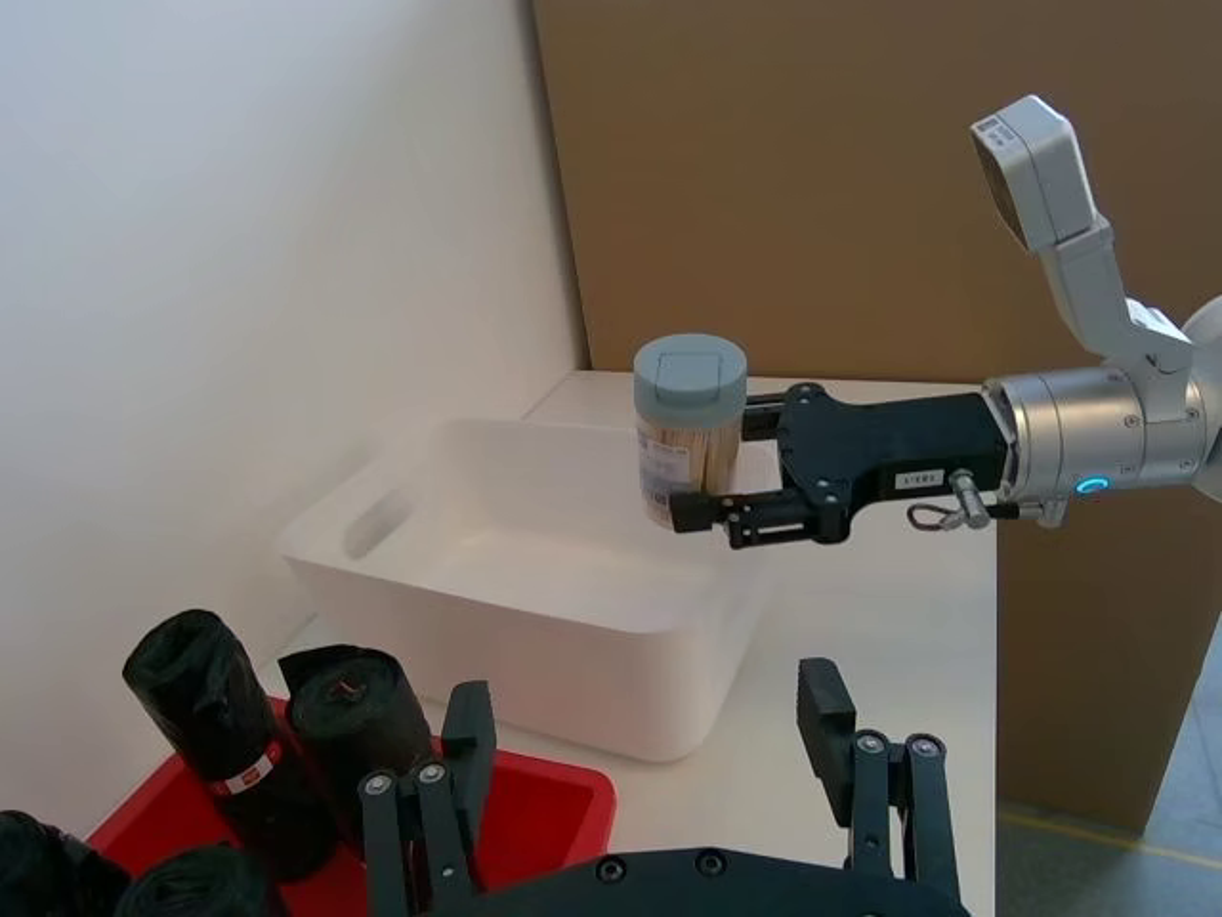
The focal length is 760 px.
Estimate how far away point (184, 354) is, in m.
0.49
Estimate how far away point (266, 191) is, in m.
0.54
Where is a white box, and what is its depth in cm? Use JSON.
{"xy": [506, 562], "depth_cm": 62.0}
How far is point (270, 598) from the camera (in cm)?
56.3
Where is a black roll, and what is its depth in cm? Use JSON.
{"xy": [188, 669], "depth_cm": 32.4}
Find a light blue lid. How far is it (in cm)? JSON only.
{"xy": [690, 377], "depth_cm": 32.7}
